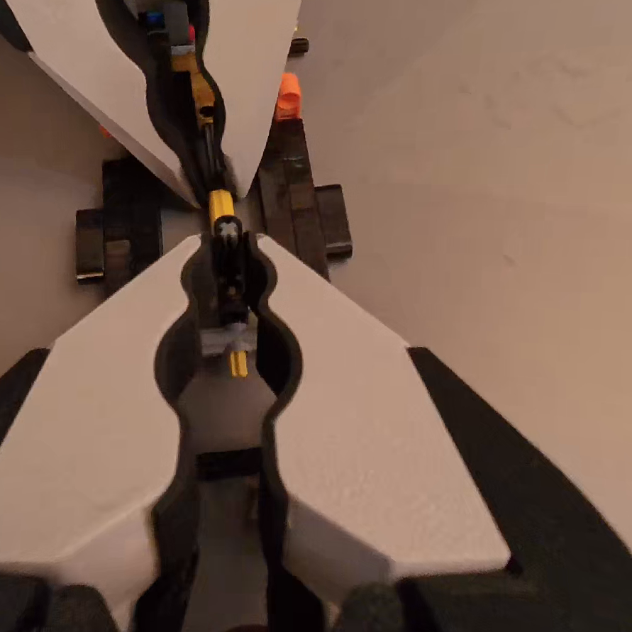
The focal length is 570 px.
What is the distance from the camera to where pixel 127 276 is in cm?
16.1

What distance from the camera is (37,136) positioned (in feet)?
0.587

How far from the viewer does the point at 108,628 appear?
0.182 feet

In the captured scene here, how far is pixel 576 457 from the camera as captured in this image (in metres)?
0.159

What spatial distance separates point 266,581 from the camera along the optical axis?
0.483 ft

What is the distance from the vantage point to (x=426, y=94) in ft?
0.614

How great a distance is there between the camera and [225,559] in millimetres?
148

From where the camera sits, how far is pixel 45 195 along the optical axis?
0.173 m
